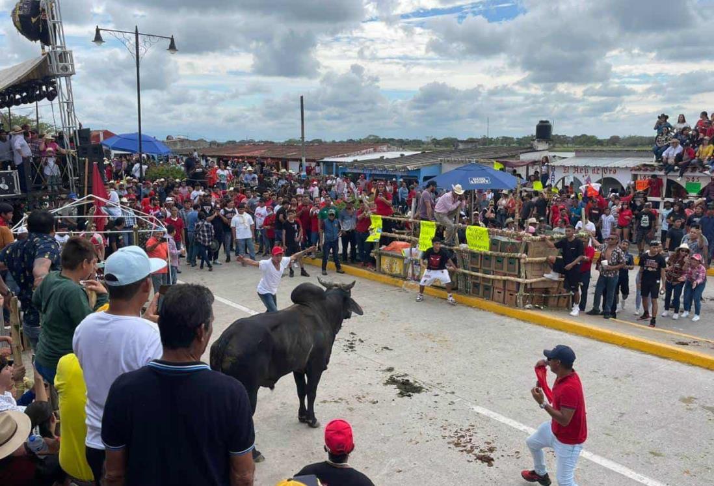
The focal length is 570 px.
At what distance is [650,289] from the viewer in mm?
10773

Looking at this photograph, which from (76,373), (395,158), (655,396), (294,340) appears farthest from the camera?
(395,158)

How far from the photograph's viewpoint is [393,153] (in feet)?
123

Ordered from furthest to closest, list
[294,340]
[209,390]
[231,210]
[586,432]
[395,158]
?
1. [395,158]
2. [231,210]
3. [294,340]
4. [586,432]
5. [209,390]

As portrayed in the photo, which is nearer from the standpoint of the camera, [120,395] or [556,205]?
[120,395]

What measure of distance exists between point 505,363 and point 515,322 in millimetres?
2343

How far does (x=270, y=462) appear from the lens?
229 inches

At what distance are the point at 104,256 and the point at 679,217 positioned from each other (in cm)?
1394

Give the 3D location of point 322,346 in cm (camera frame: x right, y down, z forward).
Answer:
(-39, 117, 643)

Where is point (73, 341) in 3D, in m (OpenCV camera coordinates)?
(-1.60, 0.55, 3.22)

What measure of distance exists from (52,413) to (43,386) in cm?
56

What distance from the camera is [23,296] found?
20.5 feet

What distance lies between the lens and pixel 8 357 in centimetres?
612

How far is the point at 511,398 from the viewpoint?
7309 mm

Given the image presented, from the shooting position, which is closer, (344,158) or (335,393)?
(335,393)

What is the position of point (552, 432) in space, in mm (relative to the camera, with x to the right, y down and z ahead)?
(1742, 1693, 5074)

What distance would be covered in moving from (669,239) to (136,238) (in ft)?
40.4

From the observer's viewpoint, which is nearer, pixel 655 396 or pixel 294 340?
pixel 294 340

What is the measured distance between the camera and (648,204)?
55.0 ft

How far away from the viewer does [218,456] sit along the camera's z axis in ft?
8.02

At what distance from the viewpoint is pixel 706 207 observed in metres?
17.0

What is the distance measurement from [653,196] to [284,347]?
1861 centimetres

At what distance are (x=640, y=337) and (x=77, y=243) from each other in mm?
8689
